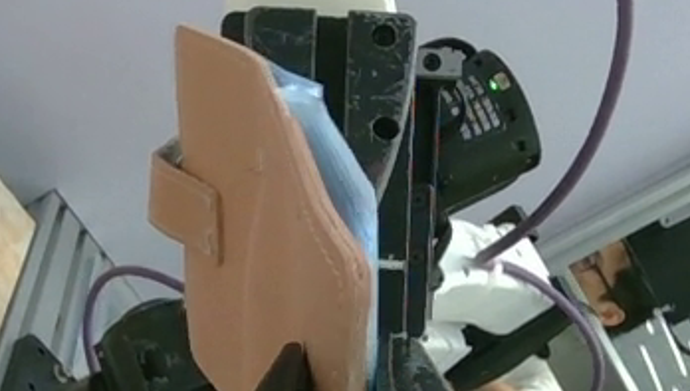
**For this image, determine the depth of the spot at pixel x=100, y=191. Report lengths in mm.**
Roughly 773 mm

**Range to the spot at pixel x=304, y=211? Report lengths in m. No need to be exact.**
Roughly 0.12 m

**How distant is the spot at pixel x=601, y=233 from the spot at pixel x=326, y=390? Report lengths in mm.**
Roughly 791 mm

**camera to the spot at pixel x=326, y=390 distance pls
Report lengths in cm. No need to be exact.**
Roughly 12 cm

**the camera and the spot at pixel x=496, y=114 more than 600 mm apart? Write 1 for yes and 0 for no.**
0

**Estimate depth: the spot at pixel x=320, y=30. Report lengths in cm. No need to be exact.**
Roughly 27 cm

